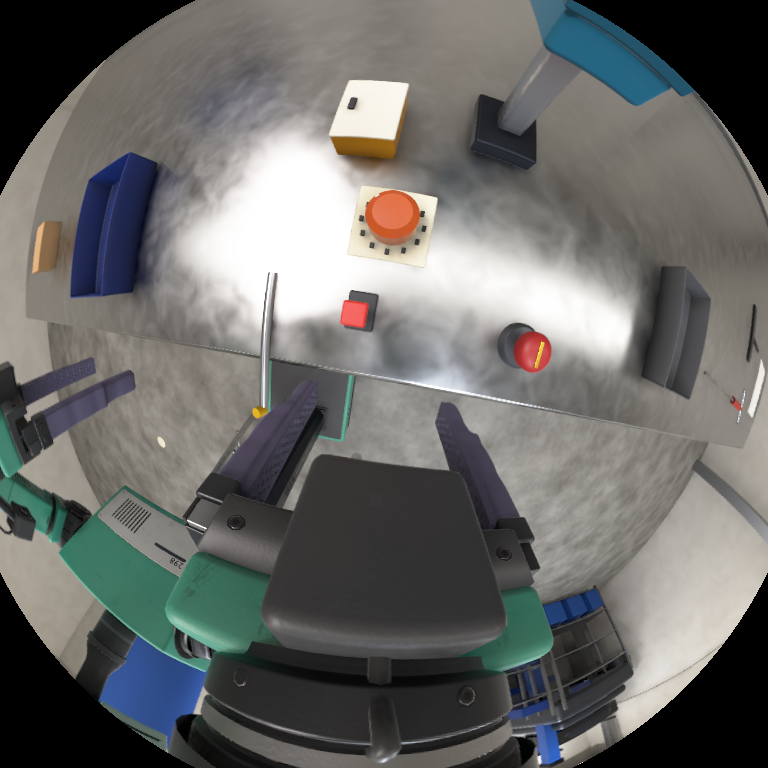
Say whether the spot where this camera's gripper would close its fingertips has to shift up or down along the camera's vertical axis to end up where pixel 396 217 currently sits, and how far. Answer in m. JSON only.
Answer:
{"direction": "up", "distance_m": 0.205}

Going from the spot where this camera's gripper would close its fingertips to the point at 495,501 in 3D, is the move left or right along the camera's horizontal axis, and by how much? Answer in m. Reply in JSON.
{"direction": "right", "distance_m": 0.045}

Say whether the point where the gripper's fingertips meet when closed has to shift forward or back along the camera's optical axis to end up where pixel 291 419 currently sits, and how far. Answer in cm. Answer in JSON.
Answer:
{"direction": "back", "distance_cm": 5.3}

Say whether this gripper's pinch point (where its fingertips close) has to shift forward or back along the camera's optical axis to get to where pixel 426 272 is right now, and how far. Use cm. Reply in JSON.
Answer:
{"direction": "forward", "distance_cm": 16.4}

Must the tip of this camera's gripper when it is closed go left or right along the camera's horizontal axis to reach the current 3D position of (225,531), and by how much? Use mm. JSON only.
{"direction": "left", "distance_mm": 33}

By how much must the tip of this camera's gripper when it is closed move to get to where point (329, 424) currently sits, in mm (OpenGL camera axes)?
(-253, -178, -1017)

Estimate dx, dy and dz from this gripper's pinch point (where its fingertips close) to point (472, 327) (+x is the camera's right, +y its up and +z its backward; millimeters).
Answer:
(132, 95, -186)

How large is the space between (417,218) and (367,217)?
0.06 metres

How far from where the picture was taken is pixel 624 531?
75.21 inches

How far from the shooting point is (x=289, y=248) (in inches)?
12.76

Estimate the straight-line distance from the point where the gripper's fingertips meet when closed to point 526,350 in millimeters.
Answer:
234

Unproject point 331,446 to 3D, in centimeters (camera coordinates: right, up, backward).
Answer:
(-31.8, -37.8, -150.7)

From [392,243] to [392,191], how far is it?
0.231 ft

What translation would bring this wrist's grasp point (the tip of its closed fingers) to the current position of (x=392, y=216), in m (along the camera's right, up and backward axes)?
(0.014, 0.206, -0.087)

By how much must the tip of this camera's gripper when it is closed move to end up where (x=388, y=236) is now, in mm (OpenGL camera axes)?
(9, 187, -102)

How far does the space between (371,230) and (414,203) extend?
63 millimetres

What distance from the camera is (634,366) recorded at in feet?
1.17

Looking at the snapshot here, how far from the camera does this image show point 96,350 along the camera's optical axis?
1.36 m

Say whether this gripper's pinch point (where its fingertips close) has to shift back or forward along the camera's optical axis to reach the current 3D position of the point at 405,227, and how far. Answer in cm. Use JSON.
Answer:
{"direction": "forward", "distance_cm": 9.2}

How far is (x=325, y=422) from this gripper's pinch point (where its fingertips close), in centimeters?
105.6
